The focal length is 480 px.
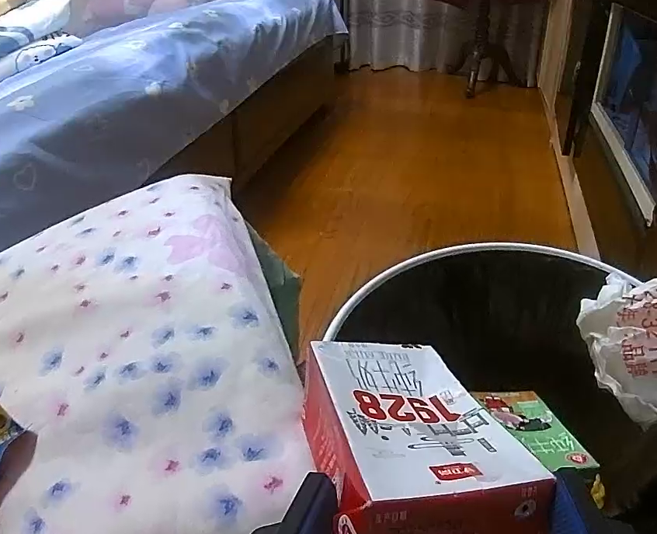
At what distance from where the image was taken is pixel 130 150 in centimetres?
75.6

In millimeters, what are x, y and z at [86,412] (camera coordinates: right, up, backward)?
(-104, -53, -177)

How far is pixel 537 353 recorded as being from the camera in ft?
0.931

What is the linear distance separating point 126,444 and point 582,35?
4.323ft

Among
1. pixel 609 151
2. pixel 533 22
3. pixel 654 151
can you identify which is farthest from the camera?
pixel 533 22

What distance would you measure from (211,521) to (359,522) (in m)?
0.070

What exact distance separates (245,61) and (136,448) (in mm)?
1090

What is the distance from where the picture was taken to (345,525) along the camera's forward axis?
0.094 meters

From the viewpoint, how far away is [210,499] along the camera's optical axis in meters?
0.141

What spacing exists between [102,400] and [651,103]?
0.839m

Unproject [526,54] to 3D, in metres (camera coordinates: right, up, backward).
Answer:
(0.881, 1.085, -2.050)

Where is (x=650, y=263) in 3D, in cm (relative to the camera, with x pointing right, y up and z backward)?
(40.0, 1.9, -51.0)

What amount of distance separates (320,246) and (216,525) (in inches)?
38.49

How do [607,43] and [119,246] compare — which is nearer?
[119,246]

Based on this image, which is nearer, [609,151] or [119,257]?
[119,257]

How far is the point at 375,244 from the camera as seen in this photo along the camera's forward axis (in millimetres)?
1094

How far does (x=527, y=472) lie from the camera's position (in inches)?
3.76

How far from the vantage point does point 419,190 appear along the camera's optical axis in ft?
4.236

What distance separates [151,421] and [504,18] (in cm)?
237.7

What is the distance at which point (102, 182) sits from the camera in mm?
695

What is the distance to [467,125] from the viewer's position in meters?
1.692

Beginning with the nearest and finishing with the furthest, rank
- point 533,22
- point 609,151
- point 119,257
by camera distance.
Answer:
point 119,257
point 609,151
point 533,22

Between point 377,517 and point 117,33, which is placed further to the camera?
point 117,33
